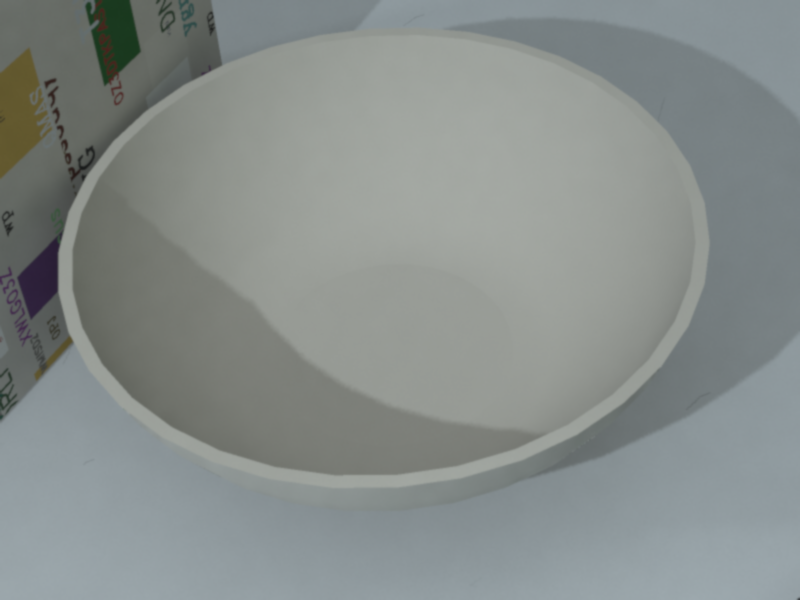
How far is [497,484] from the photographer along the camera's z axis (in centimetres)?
32.8

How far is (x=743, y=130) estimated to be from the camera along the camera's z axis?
446 mm

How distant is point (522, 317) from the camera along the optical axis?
0.40 metres

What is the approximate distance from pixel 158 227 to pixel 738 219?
14.7cm

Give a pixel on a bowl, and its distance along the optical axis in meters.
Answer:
[384, 266], 0.413 meters

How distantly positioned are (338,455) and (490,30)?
6.43 inches

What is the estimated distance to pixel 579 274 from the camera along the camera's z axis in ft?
1.30

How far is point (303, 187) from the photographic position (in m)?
0.42

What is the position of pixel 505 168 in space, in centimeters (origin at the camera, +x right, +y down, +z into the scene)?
(2.6, -3.3, 41.3)

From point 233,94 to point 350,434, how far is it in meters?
0.09

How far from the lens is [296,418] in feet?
1.25

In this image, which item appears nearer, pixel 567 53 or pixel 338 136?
pixel 338 136

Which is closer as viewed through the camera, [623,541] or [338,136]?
[623,541]

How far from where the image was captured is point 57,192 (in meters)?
0.38

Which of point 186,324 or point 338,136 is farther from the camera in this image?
point 338,136

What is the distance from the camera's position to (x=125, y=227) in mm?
387

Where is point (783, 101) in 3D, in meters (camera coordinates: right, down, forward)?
(0.105, -0.054, 0.454)

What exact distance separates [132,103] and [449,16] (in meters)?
0.13
